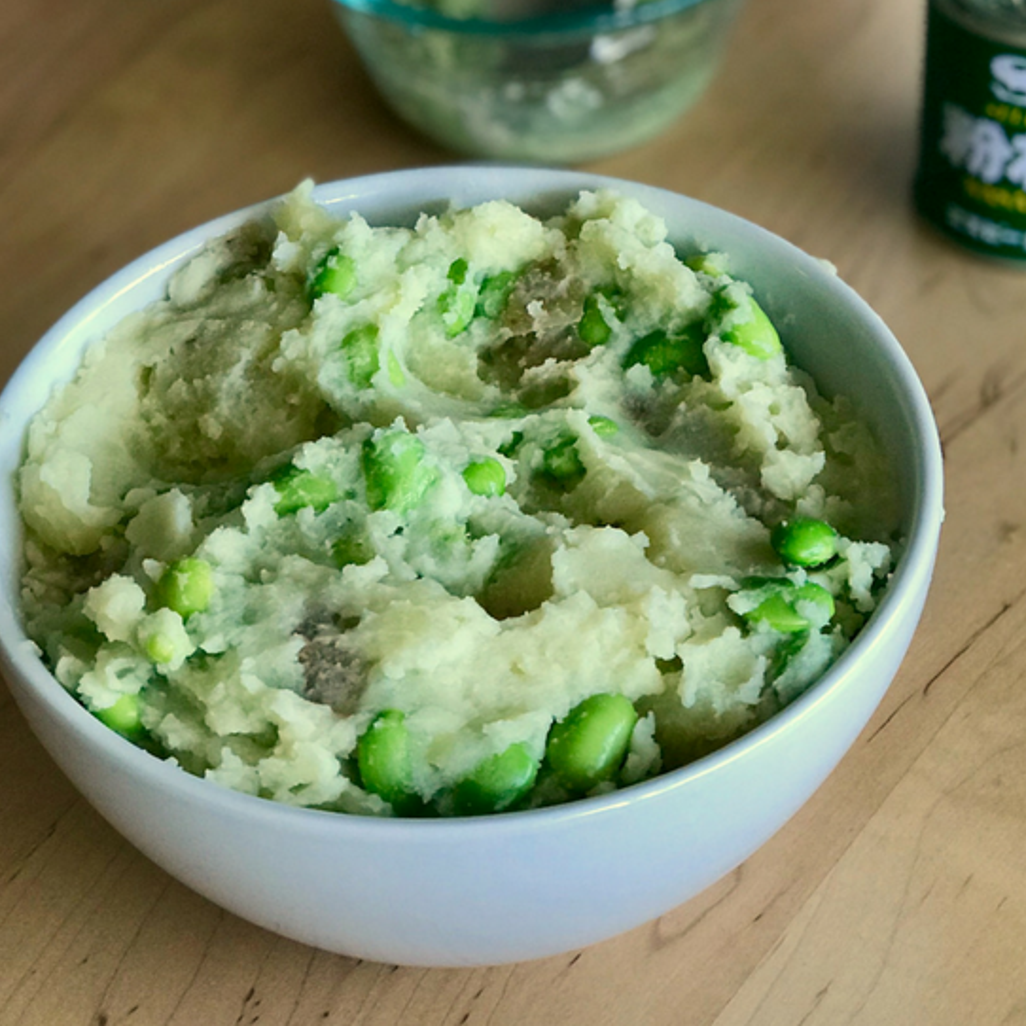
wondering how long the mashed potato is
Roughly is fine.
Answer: 5 inches
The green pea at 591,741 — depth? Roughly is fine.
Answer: 12 inches
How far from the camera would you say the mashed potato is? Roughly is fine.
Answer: 13 inches
